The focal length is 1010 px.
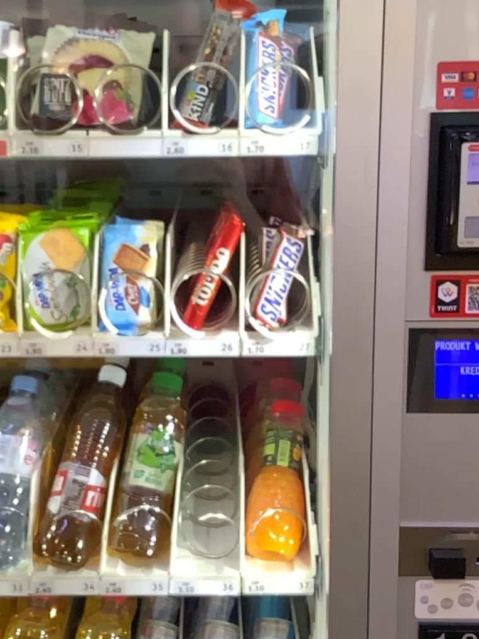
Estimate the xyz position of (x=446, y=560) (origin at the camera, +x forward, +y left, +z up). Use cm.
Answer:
(95, -19, -22)

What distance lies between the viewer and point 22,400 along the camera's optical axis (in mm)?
1308

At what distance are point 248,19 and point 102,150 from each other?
20cm

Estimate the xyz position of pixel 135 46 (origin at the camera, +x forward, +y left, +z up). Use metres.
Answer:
(1.04, 0.11, 0.28)

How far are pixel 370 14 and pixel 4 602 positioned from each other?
0.83 meters

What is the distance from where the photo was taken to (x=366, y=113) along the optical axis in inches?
33.2

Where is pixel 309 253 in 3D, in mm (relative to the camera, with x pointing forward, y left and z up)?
(1039, -72, 67)

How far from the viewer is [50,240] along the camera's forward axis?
1.07m

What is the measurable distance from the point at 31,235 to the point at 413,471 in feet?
1.54

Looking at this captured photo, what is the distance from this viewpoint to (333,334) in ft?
2.92

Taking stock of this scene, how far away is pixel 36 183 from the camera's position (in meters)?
1.33

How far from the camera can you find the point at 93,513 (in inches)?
45.3

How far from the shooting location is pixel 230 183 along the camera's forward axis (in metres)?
1.25

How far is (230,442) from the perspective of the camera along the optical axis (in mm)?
1453

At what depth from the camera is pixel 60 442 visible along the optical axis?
4.00ft
